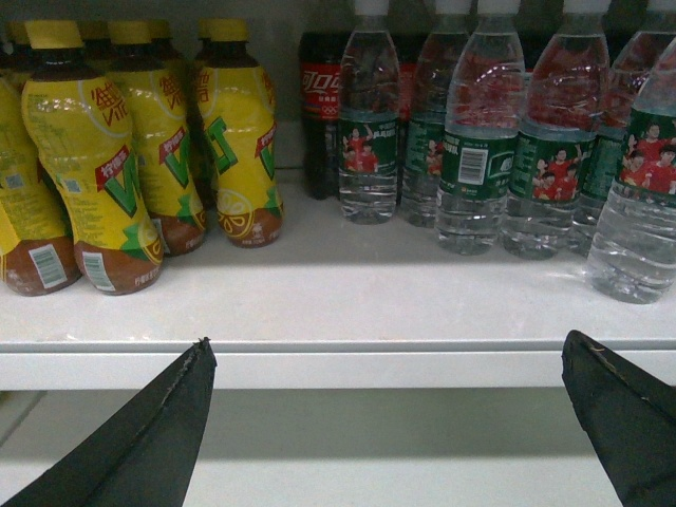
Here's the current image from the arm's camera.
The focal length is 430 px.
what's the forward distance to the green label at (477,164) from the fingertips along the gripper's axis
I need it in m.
Around 0.288 m forward.
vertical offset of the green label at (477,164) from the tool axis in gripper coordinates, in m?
It's 0.042 m down in the gripper's frame.
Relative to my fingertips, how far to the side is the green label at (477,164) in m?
About 0.108 m right, I think.
